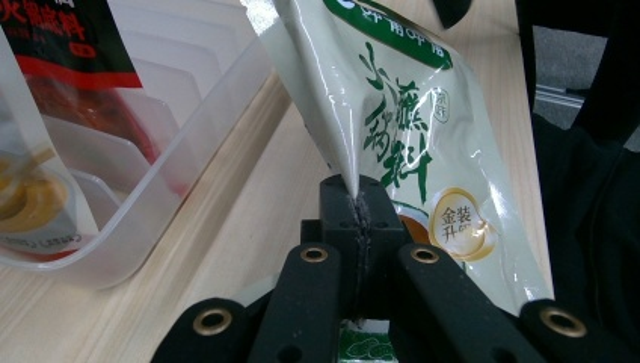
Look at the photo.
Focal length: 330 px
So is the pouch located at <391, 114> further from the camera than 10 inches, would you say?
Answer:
no
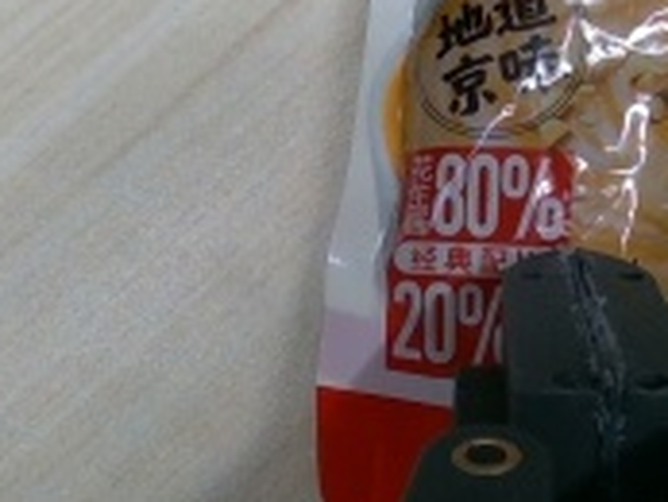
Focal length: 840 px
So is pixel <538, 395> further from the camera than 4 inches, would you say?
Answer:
no
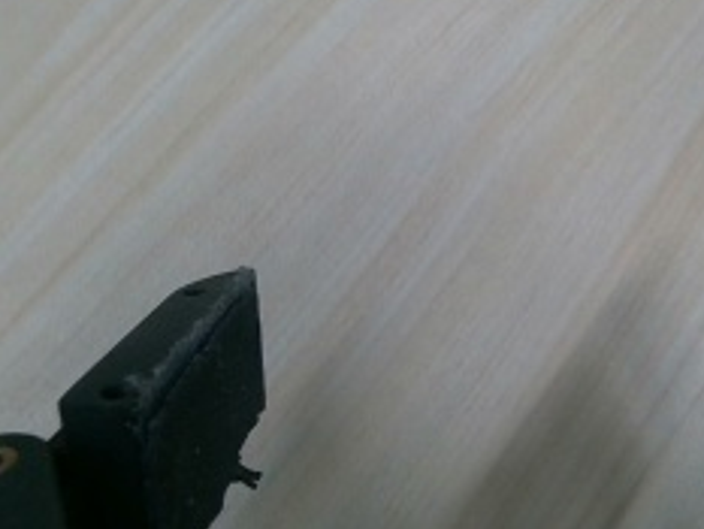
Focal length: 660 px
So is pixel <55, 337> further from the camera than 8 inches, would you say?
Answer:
no
